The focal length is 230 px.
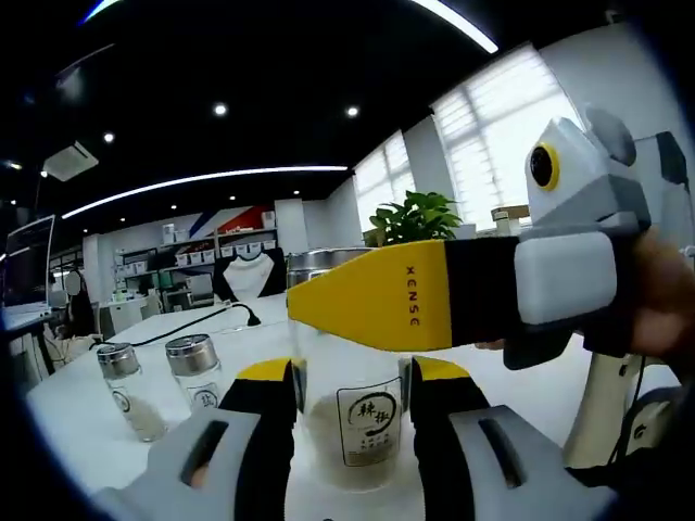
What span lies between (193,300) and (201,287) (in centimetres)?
30.8

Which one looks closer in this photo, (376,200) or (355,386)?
(355,386)

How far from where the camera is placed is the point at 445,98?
2.183 meters

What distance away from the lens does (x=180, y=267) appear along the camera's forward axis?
401.5cm

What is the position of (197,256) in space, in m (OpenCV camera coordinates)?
(-3.515, -0.044, 4.215)

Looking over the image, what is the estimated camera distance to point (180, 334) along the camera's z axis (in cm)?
45.7

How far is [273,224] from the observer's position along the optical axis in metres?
5.058

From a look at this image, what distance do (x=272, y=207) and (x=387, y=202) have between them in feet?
9.996

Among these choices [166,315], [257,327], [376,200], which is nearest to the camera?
[257,327]

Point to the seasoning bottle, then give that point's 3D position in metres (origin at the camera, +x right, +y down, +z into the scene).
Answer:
(362,418), at (0.003, 0.068, 0.080)

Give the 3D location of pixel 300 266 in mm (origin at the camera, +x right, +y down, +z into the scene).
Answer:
(-20, 3, 83)

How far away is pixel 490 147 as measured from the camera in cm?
190.0

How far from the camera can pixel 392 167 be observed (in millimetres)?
3408

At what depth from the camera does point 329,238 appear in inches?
226.74

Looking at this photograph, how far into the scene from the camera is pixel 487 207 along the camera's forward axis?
2.118m

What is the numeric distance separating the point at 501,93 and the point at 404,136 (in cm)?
163.6

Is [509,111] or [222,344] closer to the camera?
[222,344]

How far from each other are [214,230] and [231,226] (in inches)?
19.09
